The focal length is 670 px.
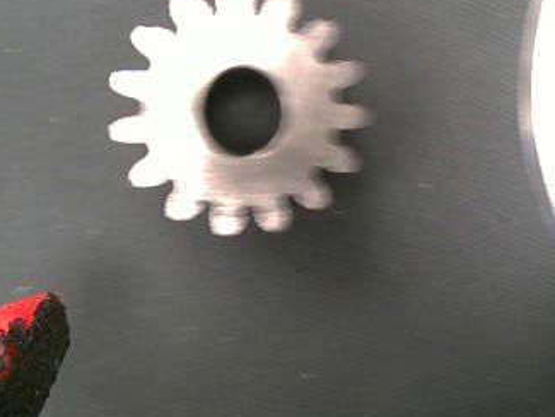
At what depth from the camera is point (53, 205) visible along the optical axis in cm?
13.4

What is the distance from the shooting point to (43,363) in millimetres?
93

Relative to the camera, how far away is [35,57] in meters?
0.129

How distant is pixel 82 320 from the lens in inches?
5.43

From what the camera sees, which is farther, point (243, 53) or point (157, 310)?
point (157, 310)

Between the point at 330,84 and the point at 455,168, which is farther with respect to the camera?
the point at 455,168

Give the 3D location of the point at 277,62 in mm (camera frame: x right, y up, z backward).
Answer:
(0, 25, -113)

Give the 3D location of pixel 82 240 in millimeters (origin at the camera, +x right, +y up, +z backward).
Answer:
(-38, -6, -135)

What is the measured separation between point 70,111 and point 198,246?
36 mm

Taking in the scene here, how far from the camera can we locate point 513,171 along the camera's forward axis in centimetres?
14.0

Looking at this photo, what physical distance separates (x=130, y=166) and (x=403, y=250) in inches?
2.31

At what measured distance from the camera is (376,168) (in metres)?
0.137

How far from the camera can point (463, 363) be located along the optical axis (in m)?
0.146

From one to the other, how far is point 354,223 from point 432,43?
41 mm

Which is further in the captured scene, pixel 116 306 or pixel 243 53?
pixel 116 306

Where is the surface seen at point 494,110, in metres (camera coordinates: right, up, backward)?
(0.046, 0.021, -0.137)

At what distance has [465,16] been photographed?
13.4cm

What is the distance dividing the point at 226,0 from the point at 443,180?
59 millimetres

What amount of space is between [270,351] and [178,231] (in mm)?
32

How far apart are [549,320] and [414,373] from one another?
0.108 ft

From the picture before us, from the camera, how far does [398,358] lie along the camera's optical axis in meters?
0.144
